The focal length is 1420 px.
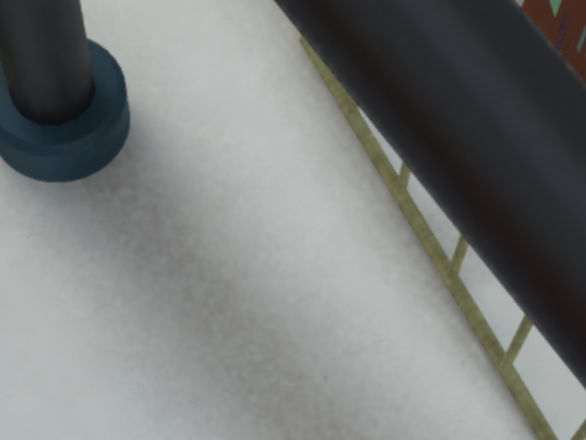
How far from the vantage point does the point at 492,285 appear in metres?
0.679

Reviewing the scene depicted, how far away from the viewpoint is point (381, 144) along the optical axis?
0.710 m

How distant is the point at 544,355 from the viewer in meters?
0.665

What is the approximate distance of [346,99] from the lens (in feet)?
2.330

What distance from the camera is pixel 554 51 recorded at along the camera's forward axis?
0.962 ft

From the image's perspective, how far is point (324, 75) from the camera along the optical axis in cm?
71.7
